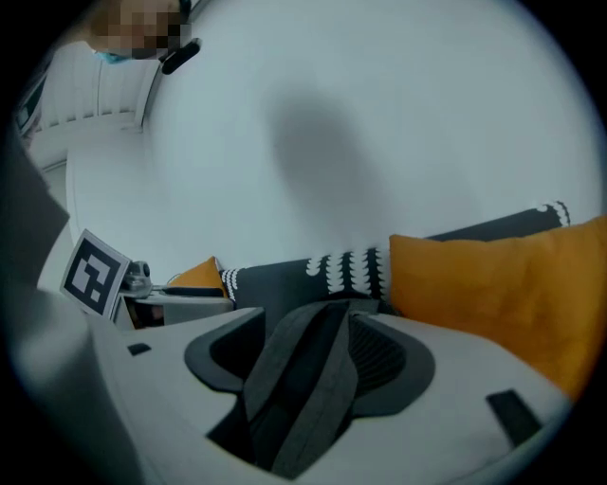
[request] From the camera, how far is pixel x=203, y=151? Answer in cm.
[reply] 53.7
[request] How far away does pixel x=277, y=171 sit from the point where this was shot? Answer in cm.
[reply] 41.3
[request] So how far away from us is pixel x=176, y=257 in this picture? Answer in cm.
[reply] 121.2
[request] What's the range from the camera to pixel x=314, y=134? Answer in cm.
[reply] 32.4
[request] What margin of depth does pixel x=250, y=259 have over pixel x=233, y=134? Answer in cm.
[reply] 19.7
